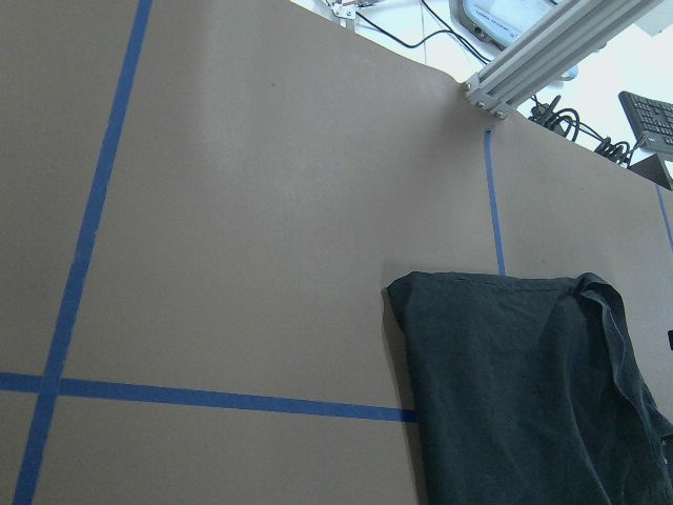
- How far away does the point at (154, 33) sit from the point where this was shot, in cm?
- 40.7 cm
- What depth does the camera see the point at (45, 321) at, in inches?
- 11.7 in
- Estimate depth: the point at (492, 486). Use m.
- 0.420 m
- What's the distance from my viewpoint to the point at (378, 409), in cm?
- 39.3 cm
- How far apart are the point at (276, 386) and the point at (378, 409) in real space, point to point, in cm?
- 9.0 cm
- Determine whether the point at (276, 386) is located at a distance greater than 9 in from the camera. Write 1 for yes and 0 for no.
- 1
